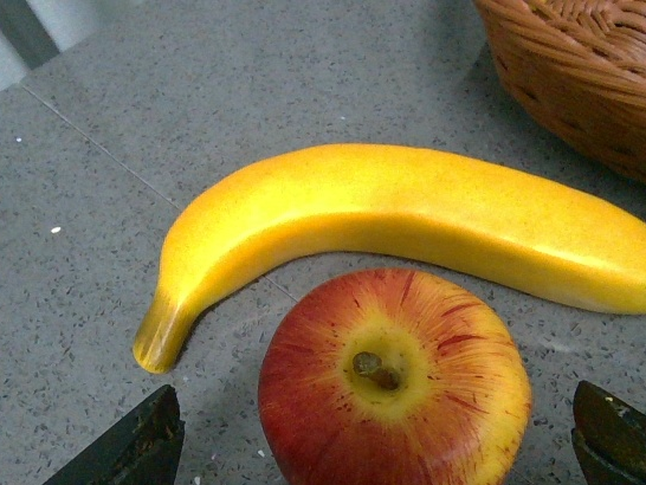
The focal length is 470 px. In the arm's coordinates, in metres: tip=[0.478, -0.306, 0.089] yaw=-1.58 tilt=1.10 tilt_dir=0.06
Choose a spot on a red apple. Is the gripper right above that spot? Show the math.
Red apple: at (396, 398)
Spot straight below the gripper: (366, 397)
Offset right in the picture ≈ 0.007 m
Offset up in the picture ≈ 0.000 m
Picture right, in the arm's axes = (cos(yaw), sin(yaw)) = (cos(-1.58), sin(-1.58)) = (-0.009, -1.000)
Picture up, in the arm's axes = (-sin(yaw), cos(yaw)) = (1.000, -0.009)
Move = offset right × picture right + offset up × picture up = 0.007 × (-0.009, -1.000) + 0.000 × (1.000, -0.009) = (0.000, -0.007) m
New position = tip + move = (0.478, -0.306) + (0.000, -0.007) = (0.478, -0.313) m
Length of the move = √(0.000² + (-0.007)²) = 0.007 m
Lined up (within 0.02 m)? 0.007 < 0.02, so yes
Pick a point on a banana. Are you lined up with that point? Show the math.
Banana: at (418, 219)
Spot straight below the gripper: (366, 397)
Offset right in the picture ≈ 0.020 m
Offset up in the picture ≈ 0.074 m
Picture right, in the arm's axes = (cos(yaw), sin(yaw)) = (cos(-1.58), sin(-1.58)) = (-0.009, -1.000)
Picture up, in the arm's axes = (-sin(yaw), cos(yaw)) = (1.000, -0.009)
Move = offset right × picture right + offset up × picture up = 0.020 × (-0.009, -1.000) + 0.074 × (1.000, -0.009) = (0.074, -0.021) m
New position = tip + move = (0.478, -0.306) + (0.074, -0.021) = (0.552, -0.327) m
Length of the move = √(0.074² + (-0.021)²) = 0.077 m
Lined up (within 0.02 m)? 0.077 ≥ 0.02, so no
